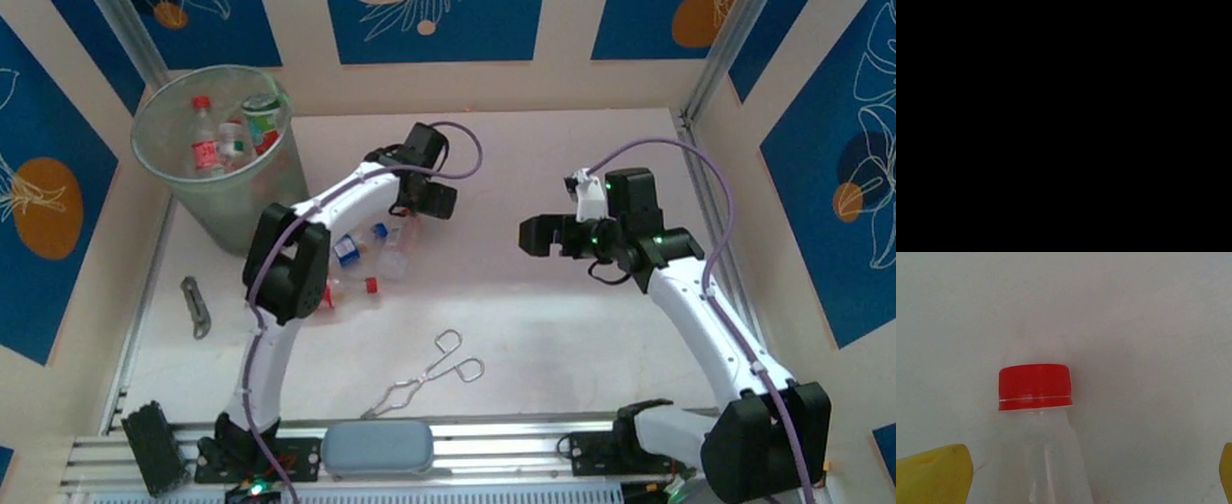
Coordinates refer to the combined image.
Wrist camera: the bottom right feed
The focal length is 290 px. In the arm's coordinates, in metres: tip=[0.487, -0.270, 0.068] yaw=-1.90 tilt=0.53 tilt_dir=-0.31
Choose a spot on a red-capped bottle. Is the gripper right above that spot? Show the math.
Red-capped bottle: pixel (1039, 454)
Spot straight below the gripper: (1096, 432)
Gap right in the picture: about -0.023 m
Gap up in the picture: about -0.005 m
Picture right, in the arm's axes = (cos(yaw), sin(yaw)) = (cos(-1.90), sin(-1.90)) = (-0.323, -0.946)
Picture up, in the arm's axes = (-sin(yaw), cos(yaw)) = (0.946, -0.323)
Move = gap right * picture right + gap up * picture up = -0.023 * (-0.323, -0.946) + (-0.005) * (0.946, -0.323) = (0.003, 0.023) m
New position = tip + move = (0.487, -0.270) + (0.003, 0.023) = (0.490, -0.247) m
Length of the move = sqrt(0.003^2 + 0.023^2) = 0.023 m
Lined up (within 0.02 m)? 0.023 >= 0.02, so no
